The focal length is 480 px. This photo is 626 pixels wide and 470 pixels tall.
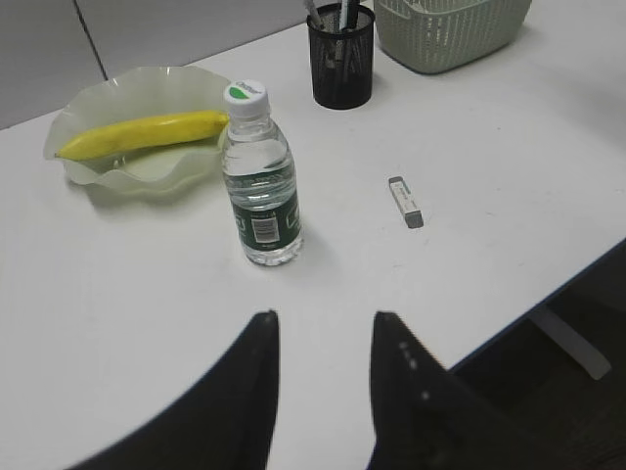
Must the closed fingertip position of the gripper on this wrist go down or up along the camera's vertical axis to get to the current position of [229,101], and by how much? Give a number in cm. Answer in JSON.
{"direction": "up", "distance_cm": 11.6}

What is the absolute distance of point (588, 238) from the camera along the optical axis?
1.464 ft

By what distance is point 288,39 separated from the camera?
0.75 m

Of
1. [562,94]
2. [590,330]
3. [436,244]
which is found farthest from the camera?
[590,330]

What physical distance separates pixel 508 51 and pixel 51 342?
65.5 centimetres

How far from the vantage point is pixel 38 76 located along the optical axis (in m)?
0.61

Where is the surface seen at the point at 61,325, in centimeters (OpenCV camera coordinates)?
(-21.7, 9.3, 41.8)

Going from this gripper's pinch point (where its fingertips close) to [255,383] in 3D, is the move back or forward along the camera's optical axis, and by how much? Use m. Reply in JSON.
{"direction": "back", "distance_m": 0.033}

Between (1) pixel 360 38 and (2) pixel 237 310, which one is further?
(1) pixel 360 38

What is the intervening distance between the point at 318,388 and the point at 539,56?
1.814ft

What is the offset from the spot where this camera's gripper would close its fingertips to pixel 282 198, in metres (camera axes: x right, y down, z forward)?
(-0.028, -0.051, 0.271)

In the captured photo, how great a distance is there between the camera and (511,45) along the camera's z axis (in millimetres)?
689

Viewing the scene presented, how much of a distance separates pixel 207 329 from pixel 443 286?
206 mm

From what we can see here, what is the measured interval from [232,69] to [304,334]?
1.466 ft

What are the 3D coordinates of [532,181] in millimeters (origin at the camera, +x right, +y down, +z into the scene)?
(227, -37, 501)

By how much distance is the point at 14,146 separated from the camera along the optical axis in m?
0.60

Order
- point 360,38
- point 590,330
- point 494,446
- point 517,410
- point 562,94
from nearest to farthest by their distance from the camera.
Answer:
1. point 494,446
2. point 360,38
3. point 562,94
4. point 517,410
5. point 590,330

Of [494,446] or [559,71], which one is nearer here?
[494,446]

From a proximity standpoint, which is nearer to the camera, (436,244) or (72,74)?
(436,244)

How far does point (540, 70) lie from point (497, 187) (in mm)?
240

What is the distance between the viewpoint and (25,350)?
404mm

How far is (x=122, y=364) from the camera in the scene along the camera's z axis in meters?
0.39

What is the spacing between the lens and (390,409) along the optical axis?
0.10 m

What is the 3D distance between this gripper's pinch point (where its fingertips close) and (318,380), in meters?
0.27

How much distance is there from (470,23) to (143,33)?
1.409 feet

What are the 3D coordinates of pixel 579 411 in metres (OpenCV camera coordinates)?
(0.576, 0.421, 1.051)

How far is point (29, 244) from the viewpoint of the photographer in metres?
0.48
